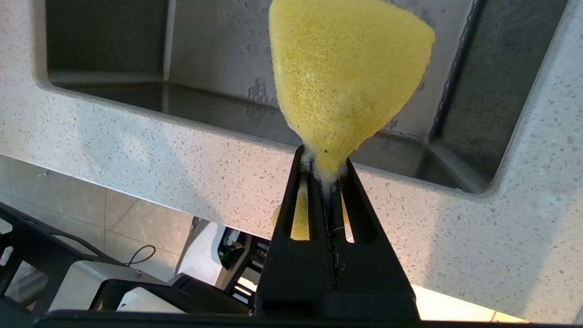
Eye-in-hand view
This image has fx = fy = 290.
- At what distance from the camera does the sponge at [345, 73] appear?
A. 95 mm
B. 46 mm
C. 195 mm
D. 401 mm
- A. 95 mm
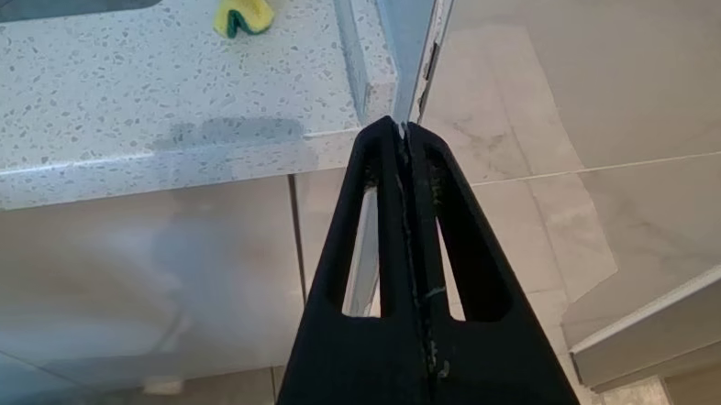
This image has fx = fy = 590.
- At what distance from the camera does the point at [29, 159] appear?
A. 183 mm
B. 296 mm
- B. 296 mm
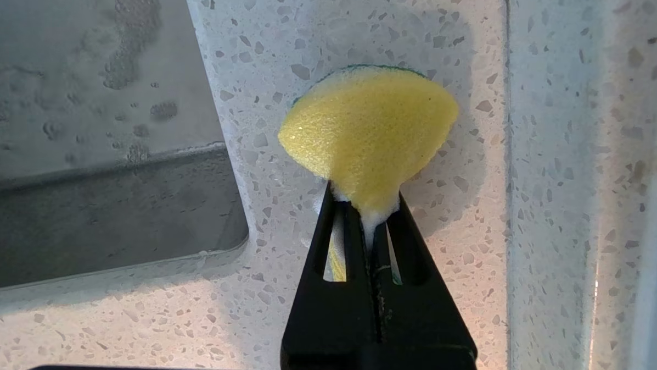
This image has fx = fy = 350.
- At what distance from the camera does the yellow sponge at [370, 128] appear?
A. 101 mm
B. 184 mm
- A. 101 mm
